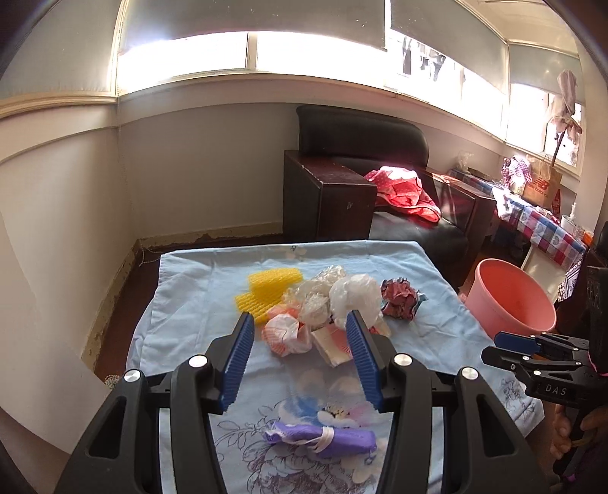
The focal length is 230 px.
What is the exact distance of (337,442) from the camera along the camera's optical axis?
150 mm

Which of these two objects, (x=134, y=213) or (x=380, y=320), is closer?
(x=380, y=320)

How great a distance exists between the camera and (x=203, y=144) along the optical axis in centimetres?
104.9

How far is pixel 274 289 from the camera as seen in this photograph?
0.33 m

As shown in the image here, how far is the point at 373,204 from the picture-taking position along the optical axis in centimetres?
69.4

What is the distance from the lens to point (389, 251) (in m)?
0.46

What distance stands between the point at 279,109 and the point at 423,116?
96.6 centimetres

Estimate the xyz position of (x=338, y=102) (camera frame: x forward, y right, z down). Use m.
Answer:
(1.081, 0.203, -0.859)

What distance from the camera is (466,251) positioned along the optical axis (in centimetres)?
88.1

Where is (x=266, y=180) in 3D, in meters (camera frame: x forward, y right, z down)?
(1.278, -0.200, -0.444)

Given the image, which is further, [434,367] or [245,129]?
[245,129]

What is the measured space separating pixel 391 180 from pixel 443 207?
33.9 centimetres

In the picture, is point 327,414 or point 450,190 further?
point 450,190

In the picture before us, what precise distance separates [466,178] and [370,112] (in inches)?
38.18

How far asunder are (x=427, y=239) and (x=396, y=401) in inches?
35.68

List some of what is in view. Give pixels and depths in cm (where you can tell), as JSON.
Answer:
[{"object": "pale blue flowered cloth", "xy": [182, 300], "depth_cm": 31.9}, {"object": "white plastic bag", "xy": [355, 295], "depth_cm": 23.3}, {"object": "purple rolled wrapper", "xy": [334, 441], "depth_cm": 15.0}, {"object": "yellow foam net", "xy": [268, 291]}, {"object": "crumpled orange-and-white wrapper", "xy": [285, 334], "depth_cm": 24.1}, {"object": "pink bucket", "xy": [509, 300]}]

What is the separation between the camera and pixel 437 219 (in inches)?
36.39

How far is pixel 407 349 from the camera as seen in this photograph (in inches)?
10.67
